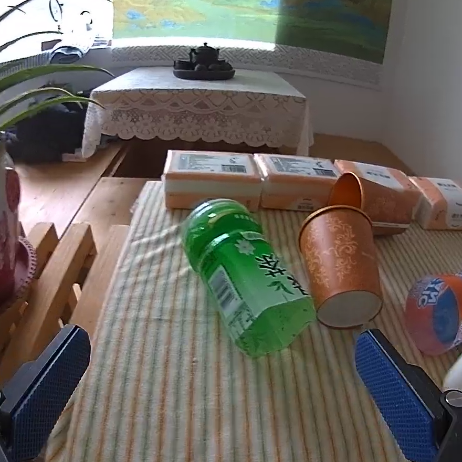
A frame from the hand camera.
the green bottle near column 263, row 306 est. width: 5.3 centimeters
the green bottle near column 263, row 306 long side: 12.8 centimeters
